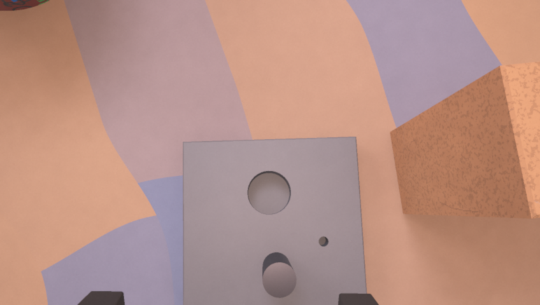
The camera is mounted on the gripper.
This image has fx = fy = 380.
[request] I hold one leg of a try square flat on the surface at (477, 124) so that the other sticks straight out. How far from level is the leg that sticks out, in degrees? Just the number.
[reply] 0
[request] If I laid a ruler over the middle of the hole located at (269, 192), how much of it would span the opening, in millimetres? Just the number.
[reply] 18
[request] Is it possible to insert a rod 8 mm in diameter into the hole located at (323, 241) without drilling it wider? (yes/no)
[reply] No.
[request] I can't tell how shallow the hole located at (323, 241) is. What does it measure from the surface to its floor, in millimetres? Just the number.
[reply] 7
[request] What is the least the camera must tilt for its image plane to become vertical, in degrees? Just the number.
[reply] 81
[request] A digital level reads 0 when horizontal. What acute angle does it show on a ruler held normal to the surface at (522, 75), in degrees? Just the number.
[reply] 90
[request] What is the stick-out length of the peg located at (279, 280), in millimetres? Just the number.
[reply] 30
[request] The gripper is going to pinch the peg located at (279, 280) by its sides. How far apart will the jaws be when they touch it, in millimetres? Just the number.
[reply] 11
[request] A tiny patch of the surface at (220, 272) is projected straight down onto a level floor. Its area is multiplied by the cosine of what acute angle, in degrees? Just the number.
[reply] 0
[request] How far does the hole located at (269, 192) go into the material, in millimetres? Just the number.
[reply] 10
